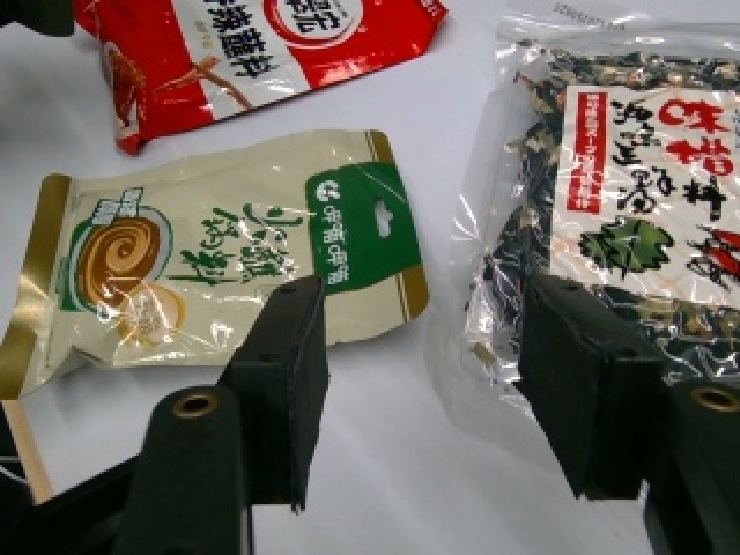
[request] does the camera sit more than 40 cm from the cream packet at x=206, y=248
[reply] no
[request] What is the depth value of the seaweed bag at x=692, y=197 in centimeters?
[reply] 20.5 cm
[request] From this vantage point, how far off is pixel x=655, y=123 in centimeters?
[reply] 22.9 cm
[request] How much extra depth does pixel x=449, y=105 have over pixel x=385, y=350 in centimeters?
[reply] 7.0 cm
[request] Please report the distance between the lens and pixel x=167, y=435. [centimeters]
[reply] 6.2 cm
[request] From where the camera sits, does pixel x=149, y=262 lie nearer than pixel x=408, y=56?
[reply] yes
[request] What's the depth of pixel x=116, y=438 in this frame in centimeters?
[reply] 20.3 cm
